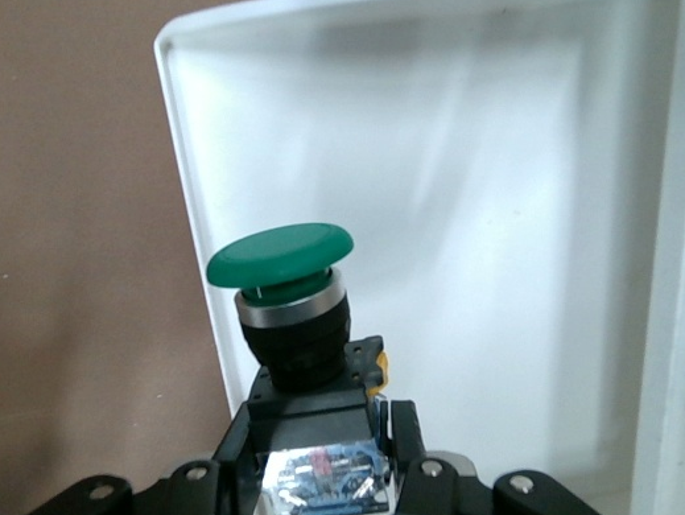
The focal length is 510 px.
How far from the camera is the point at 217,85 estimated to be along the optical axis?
22.2cm

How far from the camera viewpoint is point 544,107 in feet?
0.783

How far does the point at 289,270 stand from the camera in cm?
12.7

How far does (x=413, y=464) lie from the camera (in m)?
0.118

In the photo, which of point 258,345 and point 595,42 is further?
point 595,42

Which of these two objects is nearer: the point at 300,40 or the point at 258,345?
the point at 258,345

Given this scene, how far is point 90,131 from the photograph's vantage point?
0.263m

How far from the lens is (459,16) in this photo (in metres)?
0.221

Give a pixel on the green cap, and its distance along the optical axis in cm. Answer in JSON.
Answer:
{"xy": [283, 252], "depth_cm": 13.0}

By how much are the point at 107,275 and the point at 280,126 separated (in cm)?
13.8

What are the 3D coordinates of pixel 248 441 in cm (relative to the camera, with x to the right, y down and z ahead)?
(-2.5, 4.9, 13.7)

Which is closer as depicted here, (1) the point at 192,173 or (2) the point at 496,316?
(1) the point at 192,173

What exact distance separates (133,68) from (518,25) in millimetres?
187

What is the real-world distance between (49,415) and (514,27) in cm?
33.5

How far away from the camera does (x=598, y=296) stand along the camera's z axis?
28.1cm

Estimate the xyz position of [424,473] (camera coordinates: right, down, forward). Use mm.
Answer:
(18, 48, 115)

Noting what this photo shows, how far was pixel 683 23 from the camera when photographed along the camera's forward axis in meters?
0.208

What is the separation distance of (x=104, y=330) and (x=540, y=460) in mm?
279
